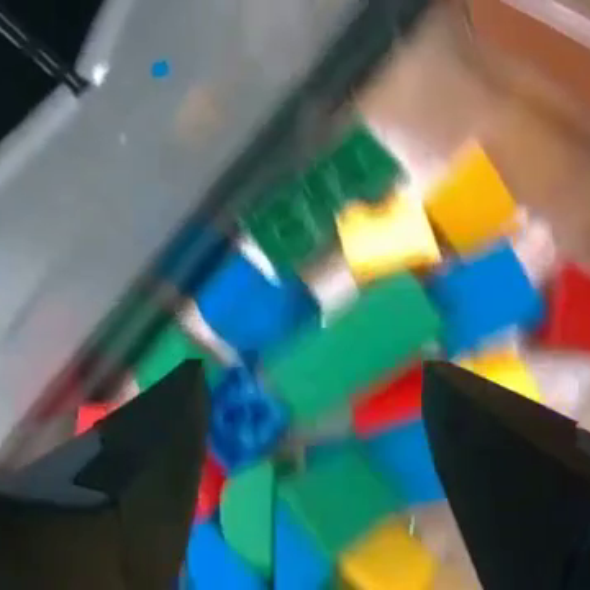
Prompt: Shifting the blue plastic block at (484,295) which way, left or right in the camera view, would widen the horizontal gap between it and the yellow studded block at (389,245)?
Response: right

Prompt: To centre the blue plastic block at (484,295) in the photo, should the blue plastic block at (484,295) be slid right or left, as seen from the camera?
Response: left

